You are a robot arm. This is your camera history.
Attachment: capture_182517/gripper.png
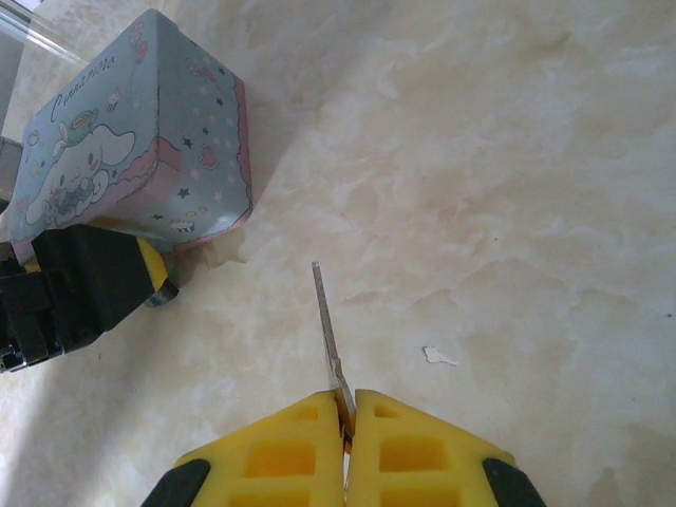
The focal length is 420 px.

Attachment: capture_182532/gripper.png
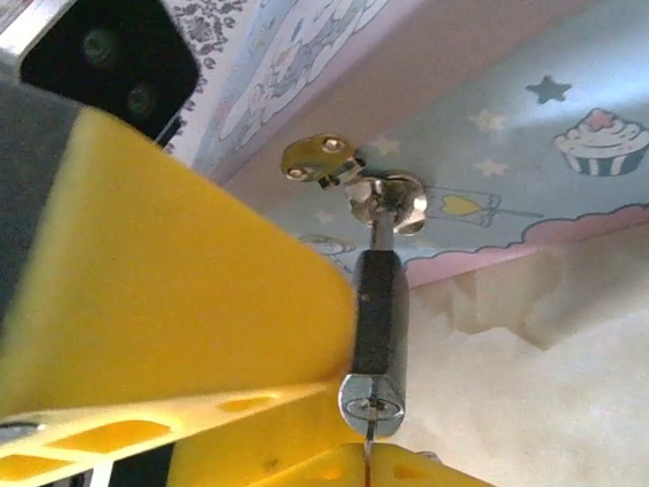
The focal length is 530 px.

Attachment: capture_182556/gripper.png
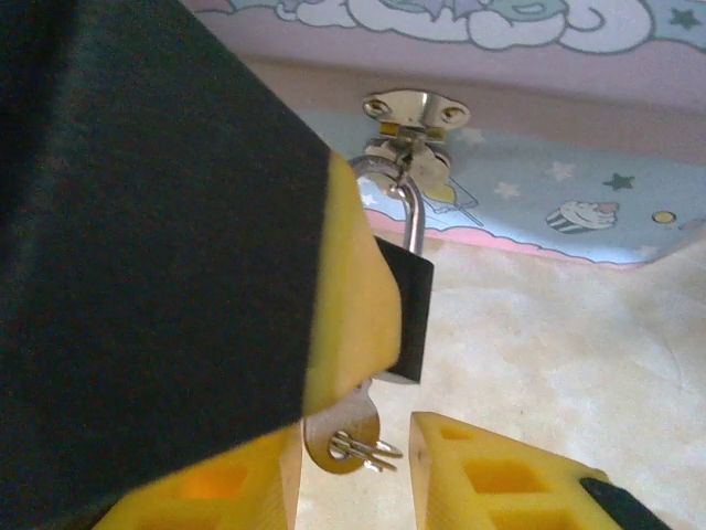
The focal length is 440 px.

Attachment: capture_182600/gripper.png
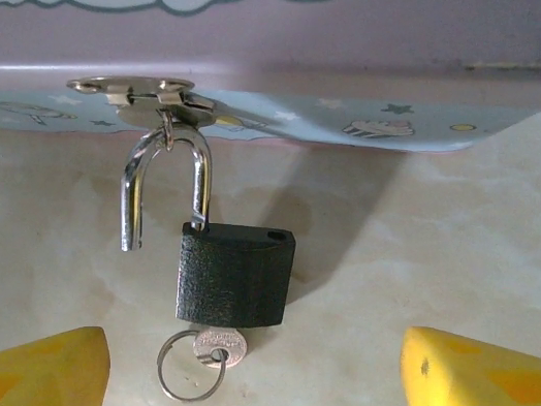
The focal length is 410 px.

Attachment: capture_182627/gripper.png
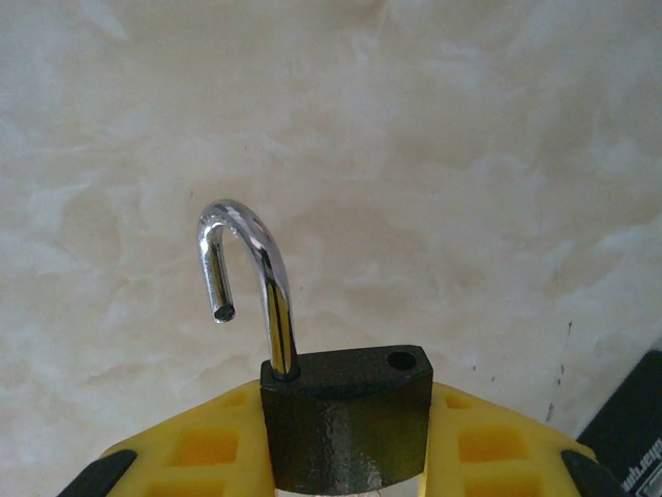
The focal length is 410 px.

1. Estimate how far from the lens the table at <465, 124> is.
13.7 centimetres
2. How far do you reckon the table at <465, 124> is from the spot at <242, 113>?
7.5 centimetres
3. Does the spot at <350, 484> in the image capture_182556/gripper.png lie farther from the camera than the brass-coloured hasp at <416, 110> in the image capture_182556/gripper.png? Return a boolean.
true
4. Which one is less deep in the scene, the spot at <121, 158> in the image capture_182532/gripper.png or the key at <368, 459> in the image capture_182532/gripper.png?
the spot at <121, 158> in the image capture_182532/gripper.png
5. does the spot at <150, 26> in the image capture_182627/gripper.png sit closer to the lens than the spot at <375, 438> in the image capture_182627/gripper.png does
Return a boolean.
false
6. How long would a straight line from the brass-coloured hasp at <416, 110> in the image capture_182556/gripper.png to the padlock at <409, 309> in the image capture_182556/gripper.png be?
4.6 centimetres
